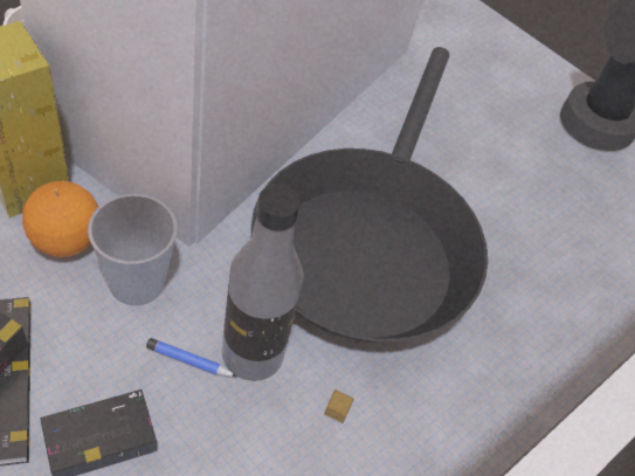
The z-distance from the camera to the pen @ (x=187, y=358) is 70.4 centimetres.
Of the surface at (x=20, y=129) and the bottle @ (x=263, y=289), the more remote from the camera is the surface at (x=20, y=129).
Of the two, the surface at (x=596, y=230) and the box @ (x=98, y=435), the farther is the surface at (x=596, y=230).
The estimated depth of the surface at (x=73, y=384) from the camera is 68.1 centimetres.
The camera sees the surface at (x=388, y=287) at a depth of 79.4 centimetres.
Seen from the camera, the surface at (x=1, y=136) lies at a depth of 68.9 centimetres.
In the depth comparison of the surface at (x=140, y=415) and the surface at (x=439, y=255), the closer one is the surface at (x=140, y=415).
